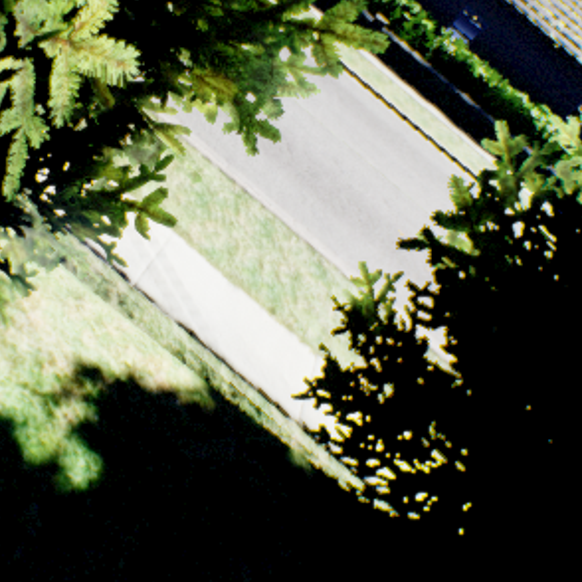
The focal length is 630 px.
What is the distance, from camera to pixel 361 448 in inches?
173

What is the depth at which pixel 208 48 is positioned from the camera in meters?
2.59

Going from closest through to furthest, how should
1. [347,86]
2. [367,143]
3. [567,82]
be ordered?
[367,143] → [347,86] → [567,82]

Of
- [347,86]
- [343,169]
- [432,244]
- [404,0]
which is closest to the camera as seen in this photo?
[432,244]

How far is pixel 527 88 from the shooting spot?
2216 centimetres

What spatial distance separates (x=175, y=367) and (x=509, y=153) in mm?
2833

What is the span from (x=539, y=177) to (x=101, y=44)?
3.18 meters

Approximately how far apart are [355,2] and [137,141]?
1545 mm

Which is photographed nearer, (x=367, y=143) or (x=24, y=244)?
(x=24, y=244)

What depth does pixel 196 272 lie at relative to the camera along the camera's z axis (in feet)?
24.1

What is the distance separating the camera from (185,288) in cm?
704

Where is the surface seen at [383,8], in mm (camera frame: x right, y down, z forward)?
(2961, -8885, 19409)

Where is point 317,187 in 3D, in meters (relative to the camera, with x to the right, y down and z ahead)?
(0.46, -1.81, 11.05)

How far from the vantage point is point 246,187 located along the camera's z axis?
30.3 ft

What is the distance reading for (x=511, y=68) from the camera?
21879mm

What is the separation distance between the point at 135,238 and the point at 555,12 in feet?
64.5

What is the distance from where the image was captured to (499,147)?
4.09 metres

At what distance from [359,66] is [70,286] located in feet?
47.3

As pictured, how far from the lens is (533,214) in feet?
13.4

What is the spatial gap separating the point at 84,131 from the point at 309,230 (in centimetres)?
676

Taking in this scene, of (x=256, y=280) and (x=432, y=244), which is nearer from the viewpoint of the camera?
(x=432, y=244)

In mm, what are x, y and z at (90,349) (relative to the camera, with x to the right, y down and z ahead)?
(-1454, 423, 4578)

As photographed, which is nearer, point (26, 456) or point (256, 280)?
point (26, 456)
